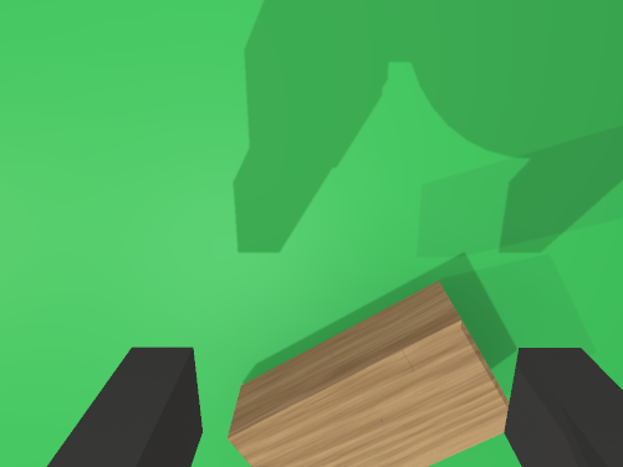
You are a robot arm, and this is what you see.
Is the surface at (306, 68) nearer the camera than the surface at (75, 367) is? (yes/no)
yes
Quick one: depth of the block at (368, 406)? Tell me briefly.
It's roughly 13.7 cm from the lens.
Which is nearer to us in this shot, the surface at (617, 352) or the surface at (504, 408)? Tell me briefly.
The surface at (504, 408) is nearer.
